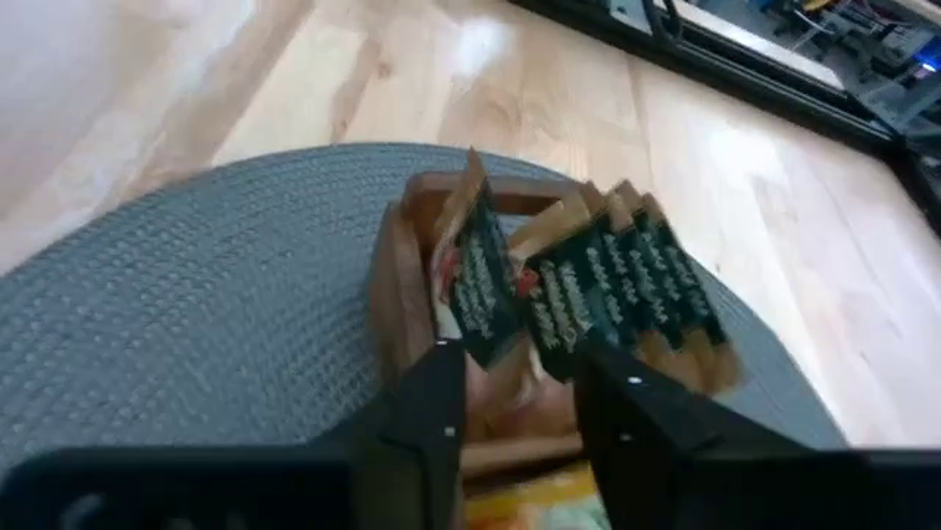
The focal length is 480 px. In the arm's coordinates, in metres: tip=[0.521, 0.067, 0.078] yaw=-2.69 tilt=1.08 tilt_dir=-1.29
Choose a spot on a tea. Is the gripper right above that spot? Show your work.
Tea: at (588, 287)
Spot straight below the gripper: (504, 370)
Error right in the image ≈ 0.023 m
Error up in the image ≈ 0.025 m
Image right, in the arm's axes = (cos(yaw), sin(yaw)) = (cos(-2.69), sin(-2.69)) = (-0.900, -0.436)
Image up, in the arm's axes = (-sin(yaw), cos(yaw)) = (0.436, -0.900)
Move = error right × image right + error up × image up = 0.023 × (-0.900, -0.436) + 0.025 × (0.436, -0.900) = (-0.010, -0.033) m
Goal = tip + move = (0.521, 0.067) + (-0.010, -0.033) = (0.511, 0.034) m
Distance to move = √((-0.010)² + (-0.033)²) = 0.034 m
Lined up (within 0.02 m)? 0.034 ≥ 0.02, so no
